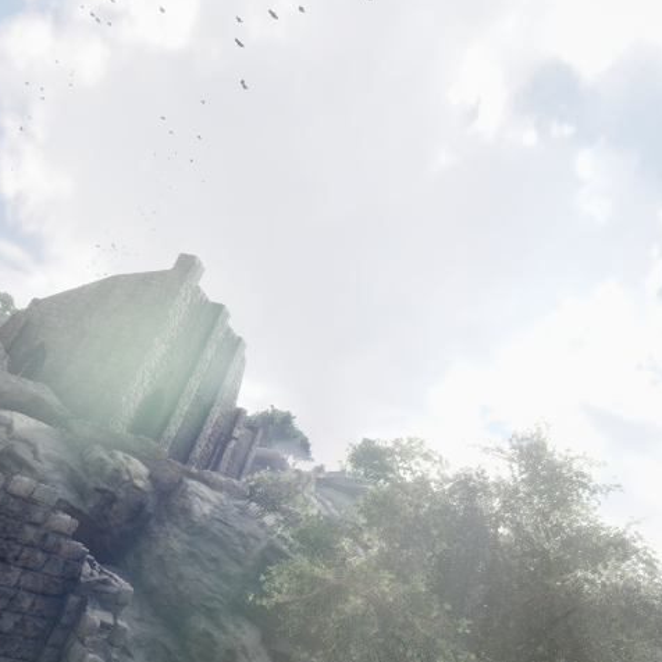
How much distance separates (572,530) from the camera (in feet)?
32.8

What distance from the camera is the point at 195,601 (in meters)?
15.4

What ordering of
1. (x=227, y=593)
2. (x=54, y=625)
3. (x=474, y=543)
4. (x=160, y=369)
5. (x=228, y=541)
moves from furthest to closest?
(x=160, y=369)
(x=228, y=541)
(x=227, y=593)
(x=54, y=625)
(x=474, y=543)

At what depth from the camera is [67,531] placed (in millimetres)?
9778

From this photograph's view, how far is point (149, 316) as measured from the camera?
26.4 meters

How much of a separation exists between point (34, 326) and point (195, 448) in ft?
43.3

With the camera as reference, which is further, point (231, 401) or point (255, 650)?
point (231, 401)

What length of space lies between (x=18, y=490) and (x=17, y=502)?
11.0 inches

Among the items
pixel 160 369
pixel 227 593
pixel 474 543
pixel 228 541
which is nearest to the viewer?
pixel 474 543

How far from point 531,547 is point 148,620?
44.2 feet

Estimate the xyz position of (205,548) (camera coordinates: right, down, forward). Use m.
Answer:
(-5.01, 8.66, 16.68)

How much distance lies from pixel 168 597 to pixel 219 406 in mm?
19252

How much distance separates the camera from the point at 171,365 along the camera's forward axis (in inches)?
1100

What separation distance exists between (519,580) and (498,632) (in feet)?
3.10

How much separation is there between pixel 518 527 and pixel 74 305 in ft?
94.2

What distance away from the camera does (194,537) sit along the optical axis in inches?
656

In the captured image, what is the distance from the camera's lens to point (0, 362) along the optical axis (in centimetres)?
2044

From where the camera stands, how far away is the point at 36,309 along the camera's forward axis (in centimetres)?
2836

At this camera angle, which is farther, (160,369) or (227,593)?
(160,369)

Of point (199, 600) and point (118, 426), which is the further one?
point (118, 426)

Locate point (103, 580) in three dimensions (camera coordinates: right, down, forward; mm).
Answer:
(-5435, 5969, 9854)

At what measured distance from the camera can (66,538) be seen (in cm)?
975

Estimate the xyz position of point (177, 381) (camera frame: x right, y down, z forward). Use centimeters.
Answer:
(-1022, 346, 2877)
